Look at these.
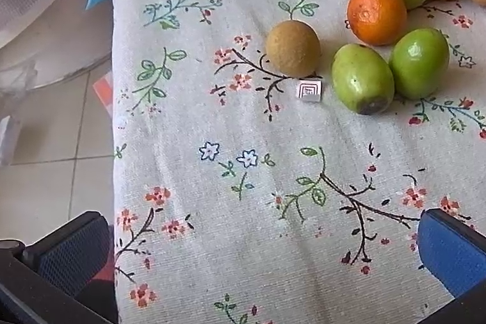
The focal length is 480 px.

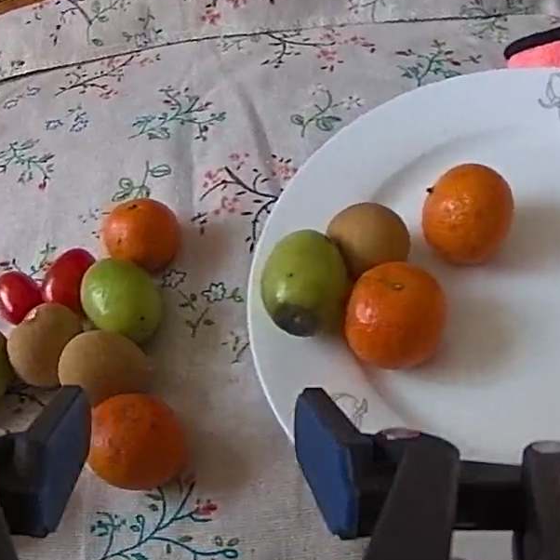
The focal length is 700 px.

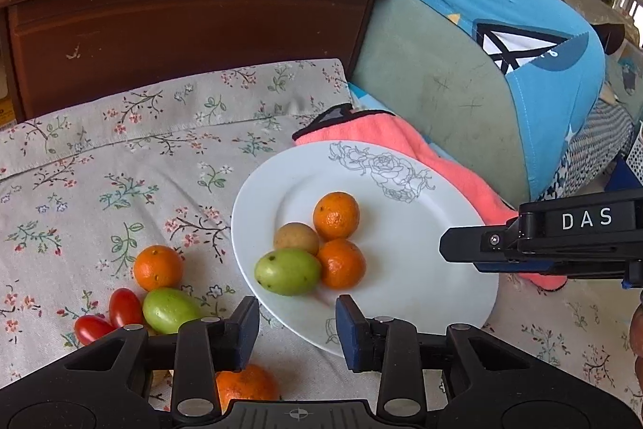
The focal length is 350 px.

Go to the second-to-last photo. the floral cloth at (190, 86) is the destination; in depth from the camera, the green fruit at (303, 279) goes farther
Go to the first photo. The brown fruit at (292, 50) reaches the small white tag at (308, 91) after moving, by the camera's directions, 8mm to the right, 20mm down and 8mm forward.
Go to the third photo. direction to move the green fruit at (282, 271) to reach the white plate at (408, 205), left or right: right
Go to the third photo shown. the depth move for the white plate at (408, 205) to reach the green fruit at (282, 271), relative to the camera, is closer
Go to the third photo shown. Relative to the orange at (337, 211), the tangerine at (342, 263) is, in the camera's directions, 0mm to the right, 31mm down and 27mm back.
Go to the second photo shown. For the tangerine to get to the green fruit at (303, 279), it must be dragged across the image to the left.
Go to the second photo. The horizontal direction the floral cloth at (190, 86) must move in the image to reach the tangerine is right.
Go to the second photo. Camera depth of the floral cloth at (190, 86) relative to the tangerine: farther.
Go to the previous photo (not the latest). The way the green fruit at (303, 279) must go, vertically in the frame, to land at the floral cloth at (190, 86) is up.
